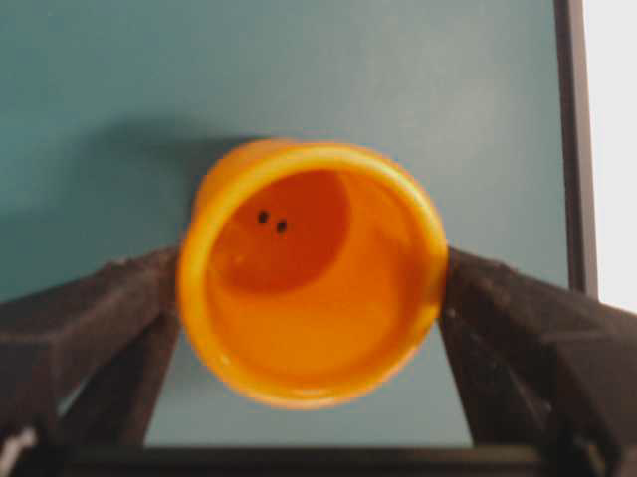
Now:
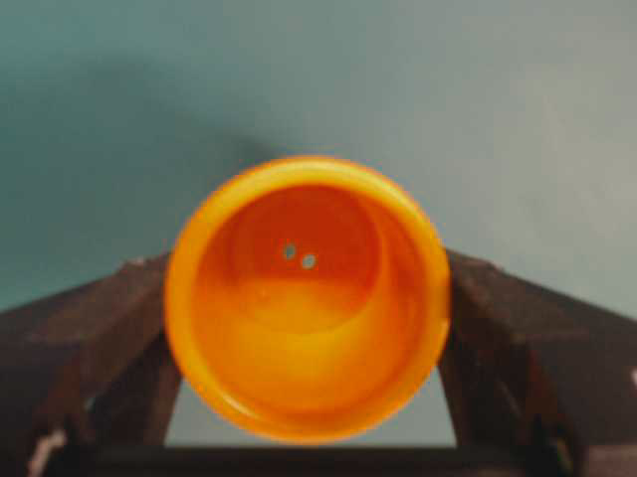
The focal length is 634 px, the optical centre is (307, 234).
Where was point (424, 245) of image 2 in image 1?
moved
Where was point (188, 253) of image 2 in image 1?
moved
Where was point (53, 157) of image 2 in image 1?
out of view
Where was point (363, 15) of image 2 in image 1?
out of view
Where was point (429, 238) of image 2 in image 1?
moved
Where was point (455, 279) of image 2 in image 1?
on the gripper
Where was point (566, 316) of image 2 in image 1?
on the gripper
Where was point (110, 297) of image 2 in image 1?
on the gripper
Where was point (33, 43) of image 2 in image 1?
out of view
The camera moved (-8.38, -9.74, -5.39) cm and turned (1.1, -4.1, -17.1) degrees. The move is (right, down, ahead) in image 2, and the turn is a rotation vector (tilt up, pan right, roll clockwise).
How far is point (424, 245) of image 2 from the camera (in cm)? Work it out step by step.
Same point in image 1: it moved, so can't triangulate
Depth: about 12.0 cm
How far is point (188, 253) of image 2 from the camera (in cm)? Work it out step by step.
Same point in image 1: it moved, so can't triangulate
Depth: about 11.6 cm
